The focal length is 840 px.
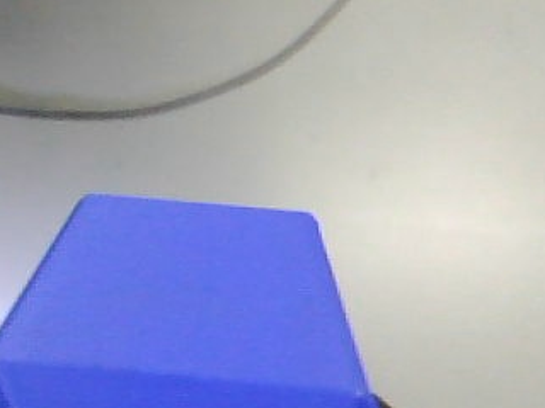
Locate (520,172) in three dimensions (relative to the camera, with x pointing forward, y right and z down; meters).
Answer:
(1.164, 0.322, -0.040)

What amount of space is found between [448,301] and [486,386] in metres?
0.12

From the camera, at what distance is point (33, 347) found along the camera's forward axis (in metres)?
0.11

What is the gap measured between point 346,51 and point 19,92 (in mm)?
436

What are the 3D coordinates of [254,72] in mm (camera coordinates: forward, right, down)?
(1127, -24, -174)

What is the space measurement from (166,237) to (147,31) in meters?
1.00

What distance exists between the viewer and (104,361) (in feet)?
0.36

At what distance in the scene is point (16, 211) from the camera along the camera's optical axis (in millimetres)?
1050

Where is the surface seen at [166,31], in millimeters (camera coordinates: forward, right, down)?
(1124, -141, -230)

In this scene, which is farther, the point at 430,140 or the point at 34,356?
the point at 430,140

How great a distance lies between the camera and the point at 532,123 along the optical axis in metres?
1.18

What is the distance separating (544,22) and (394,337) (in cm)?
47.5

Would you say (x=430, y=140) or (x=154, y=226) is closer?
(x=154, y=226)

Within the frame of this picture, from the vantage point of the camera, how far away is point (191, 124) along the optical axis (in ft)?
3.60

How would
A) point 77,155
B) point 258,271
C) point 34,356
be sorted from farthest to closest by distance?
1. point 77,155
2. point 258,271
3. point 34,356

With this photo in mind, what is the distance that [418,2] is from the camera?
1093 millimetres

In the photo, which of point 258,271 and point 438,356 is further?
point 438,356

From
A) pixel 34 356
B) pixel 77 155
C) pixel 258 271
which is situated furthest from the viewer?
pixel 77 155

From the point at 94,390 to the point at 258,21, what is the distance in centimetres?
107.7

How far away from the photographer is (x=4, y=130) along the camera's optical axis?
1.07m

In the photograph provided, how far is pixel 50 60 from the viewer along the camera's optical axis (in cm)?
109.6

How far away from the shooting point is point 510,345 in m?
1.12
